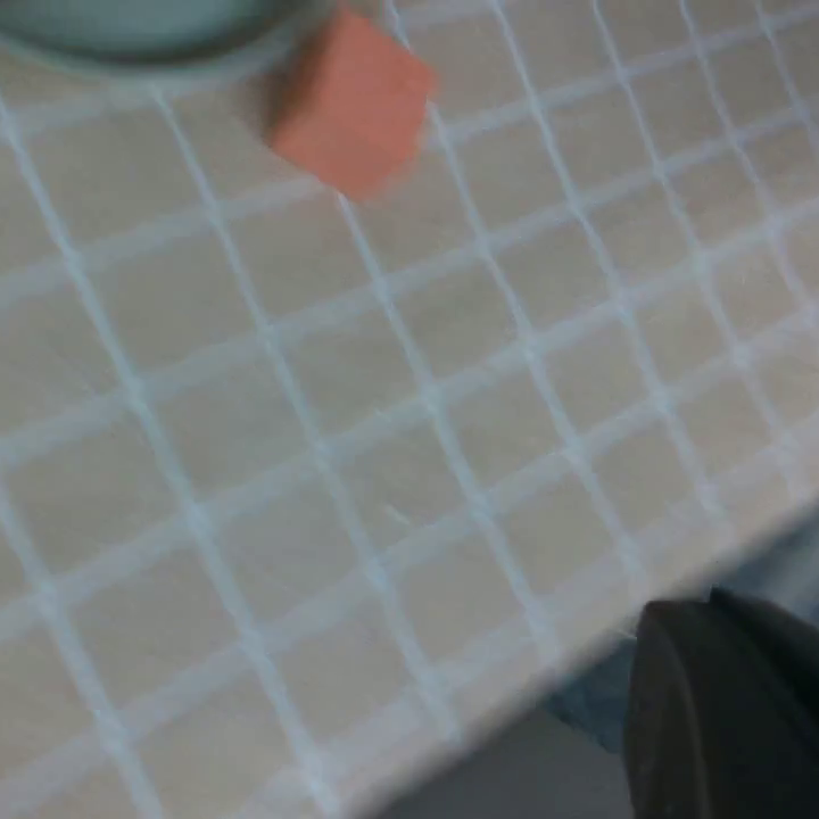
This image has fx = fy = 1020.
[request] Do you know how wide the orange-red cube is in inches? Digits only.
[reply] 1.8
